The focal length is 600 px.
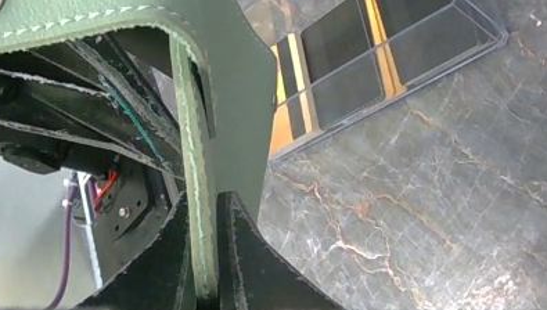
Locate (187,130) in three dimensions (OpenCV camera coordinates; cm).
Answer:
(-1.5, -0.4, 10.2)

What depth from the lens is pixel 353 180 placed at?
0.411 meters

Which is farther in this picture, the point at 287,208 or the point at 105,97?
the point at 287,208

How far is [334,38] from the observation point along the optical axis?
43.9cm

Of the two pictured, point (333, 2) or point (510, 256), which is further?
point (333, 2)

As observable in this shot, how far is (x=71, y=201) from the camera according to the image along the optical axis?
66.9cm

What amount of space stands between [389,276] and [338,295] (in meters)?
0.040

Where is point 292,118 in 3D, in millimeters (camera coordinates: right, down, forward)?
(13, -27, 441)

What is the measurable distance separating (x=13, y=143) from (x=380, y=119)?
1.038 feet

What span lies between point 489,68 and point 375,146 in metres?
0.086

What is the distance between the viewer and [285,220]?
444 mm

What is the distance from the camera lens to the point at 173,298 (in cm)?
8.1

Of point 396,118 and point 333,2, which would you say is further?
point 333,2

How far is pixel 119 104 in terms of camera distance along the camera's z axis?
19.0 cm

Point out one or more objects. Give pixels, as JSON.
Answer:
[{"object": "clear plastic tray", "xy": [465, 28]}]

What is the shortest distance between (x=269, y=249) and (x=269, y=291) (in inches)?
0.74

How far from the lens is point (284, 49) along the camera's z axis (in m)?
0.465

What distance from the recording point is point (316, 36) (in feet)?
1.483
